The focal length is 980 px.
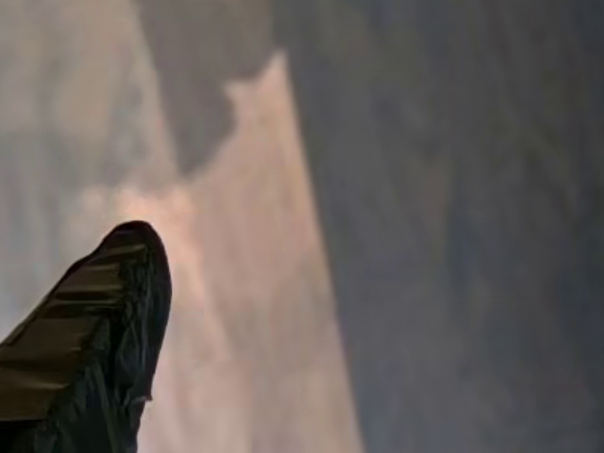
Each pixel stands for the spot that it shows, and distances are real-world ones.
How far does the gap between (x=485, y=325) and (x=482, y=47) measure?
121 millimetres

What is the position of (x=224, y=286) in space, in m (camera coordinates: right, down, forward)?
(-0.029, 0.024, 0.395)

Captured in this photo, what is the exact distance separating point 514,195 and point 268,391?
0.133 metres

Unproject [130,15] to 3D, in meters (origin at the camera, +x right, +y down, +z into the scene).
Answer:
(-0.056, -0.071, 0.355)

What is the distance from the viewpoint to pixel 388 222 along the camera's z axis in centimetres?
39.8

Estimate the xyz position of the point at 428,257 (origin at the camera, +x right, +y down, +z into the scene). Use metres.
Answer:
(0.054, 0.013, 0.407)

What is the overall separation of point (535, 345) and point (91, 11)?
0.230m

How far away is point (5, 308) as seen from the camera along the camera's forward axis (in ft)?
1.253

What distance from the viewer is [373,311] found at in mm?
411

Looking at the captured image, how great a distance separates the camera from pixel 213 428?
16.37 inches

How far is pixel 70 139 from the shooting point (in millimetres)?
366

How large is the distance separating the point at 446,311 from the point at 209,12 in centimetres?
15.6

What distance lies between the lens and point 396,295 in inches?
16.14

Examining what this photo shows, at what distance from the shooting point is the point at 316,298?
40.4 centimetres

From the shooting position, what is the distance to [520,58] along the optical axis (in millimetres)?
385

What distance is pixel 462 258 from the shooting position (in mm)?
410

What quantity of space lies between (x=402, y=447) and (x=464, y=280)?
0.279ft
